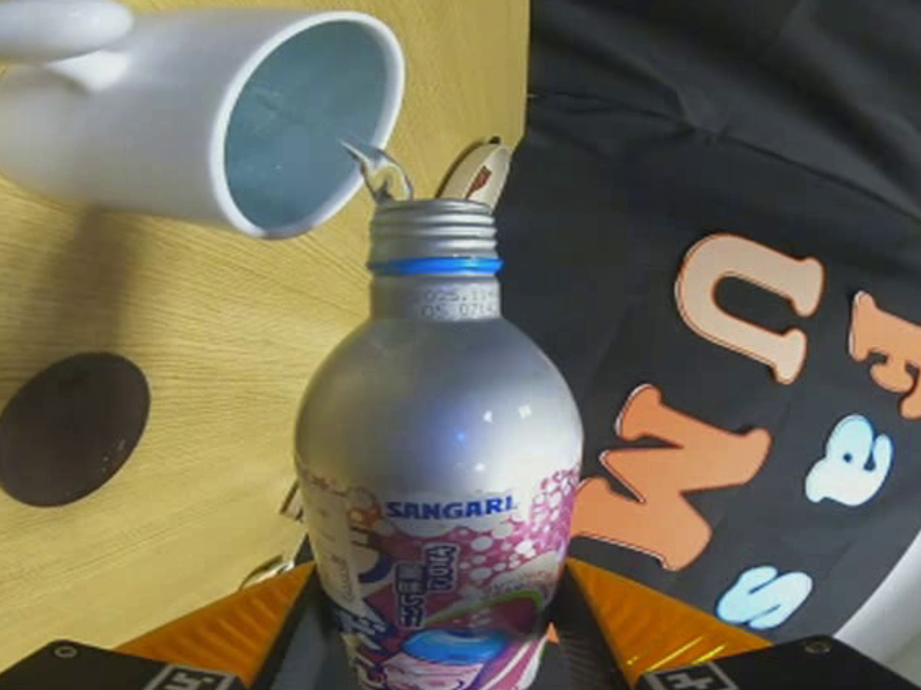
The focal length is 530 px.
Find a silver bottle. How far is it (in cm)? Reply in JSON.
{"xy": [439, 421], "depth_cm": 10.0}
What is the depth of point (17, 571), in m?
0.197
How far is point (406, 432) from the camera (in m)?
0.100
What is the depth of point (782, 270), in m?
0.771
